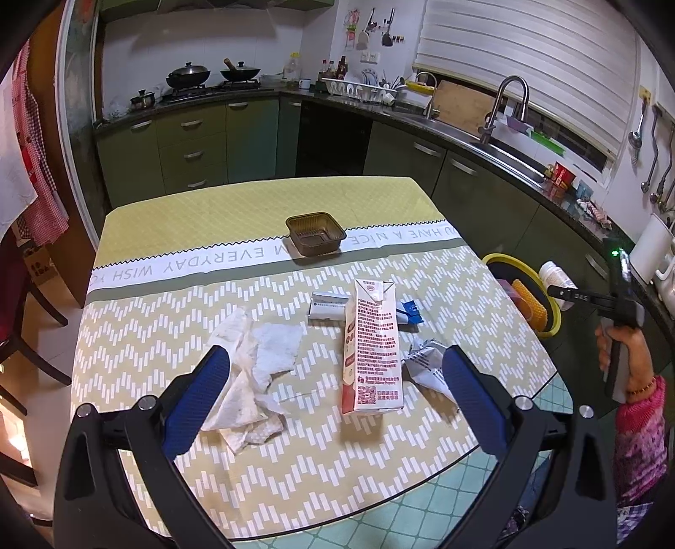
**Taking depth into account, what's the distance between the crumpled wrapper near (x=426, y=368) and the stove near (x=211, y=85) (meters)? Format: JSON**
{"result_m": 2.216}

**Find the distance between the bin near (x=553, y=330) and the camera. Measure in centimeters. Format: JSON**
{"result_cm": 37.8}

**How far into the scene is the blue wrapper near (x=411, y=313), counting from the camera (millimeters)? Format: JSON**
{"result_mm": 294}

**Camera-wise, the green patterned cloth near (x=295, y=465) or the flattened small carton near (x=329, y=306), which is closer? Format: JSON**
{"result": "green patterned cloth"}

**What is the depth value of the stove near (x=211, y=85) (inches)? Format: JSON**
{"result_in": 55.8}

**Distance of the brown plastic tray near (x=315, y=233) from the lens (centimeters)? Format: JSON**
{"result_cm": 36.1}

